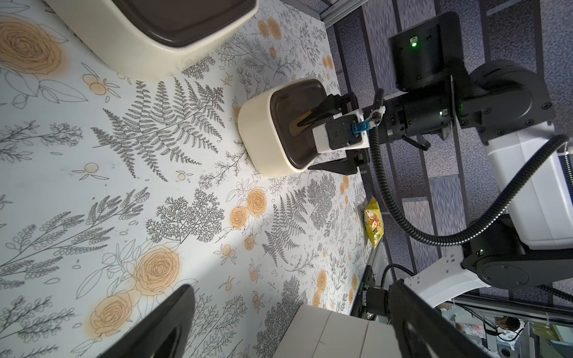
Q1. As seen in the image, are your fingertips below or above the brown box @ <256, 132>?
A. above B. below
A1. B.

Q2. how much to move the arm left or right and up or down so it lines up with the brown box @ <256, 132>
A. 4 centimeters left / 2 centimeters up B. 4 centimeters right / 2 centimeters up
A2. A.

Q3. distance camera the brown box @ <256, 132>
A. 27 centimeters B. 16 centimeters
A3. A.

